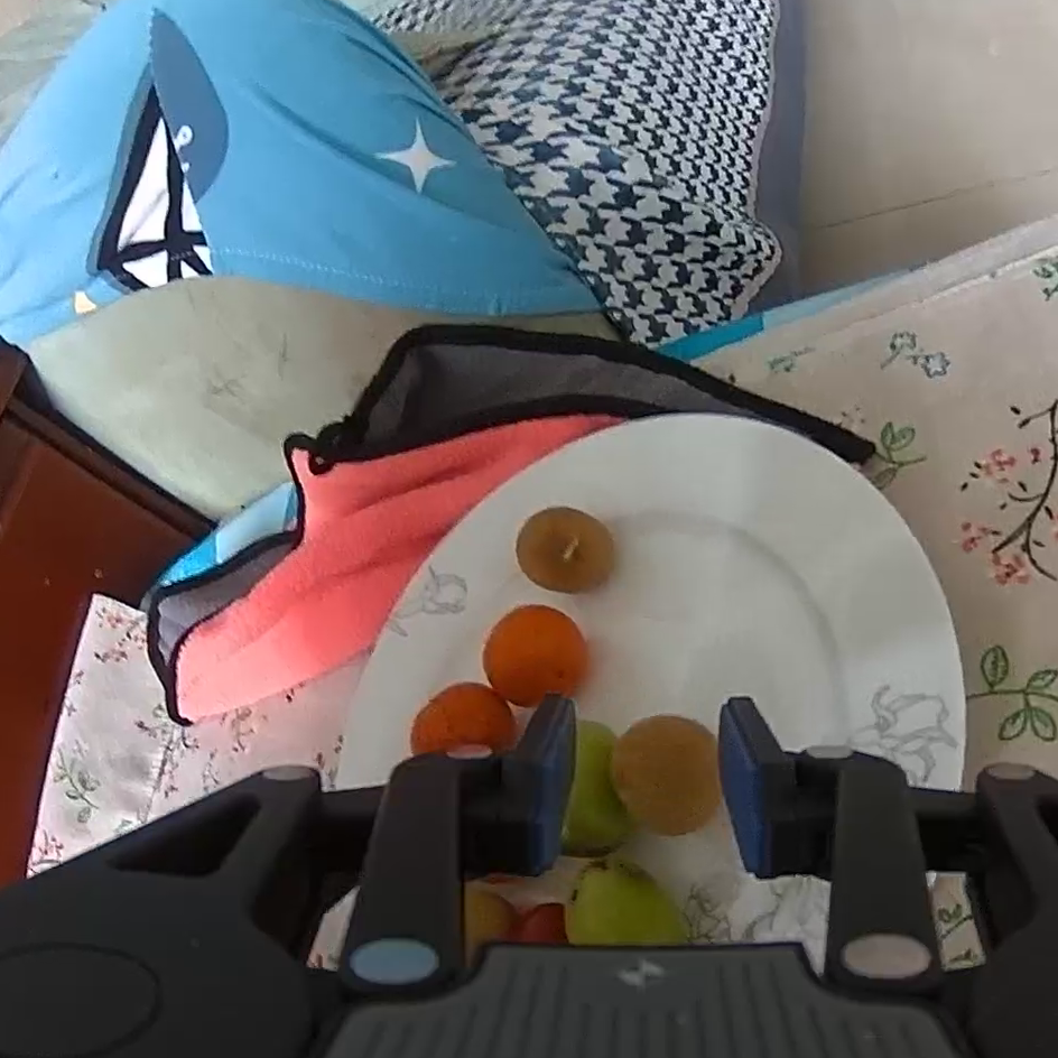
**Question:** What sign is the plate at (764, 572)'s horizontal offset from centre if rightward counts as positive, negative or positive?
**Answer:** Positive

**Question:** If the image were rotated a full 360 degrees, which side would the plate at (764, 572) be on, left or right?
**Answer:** Right

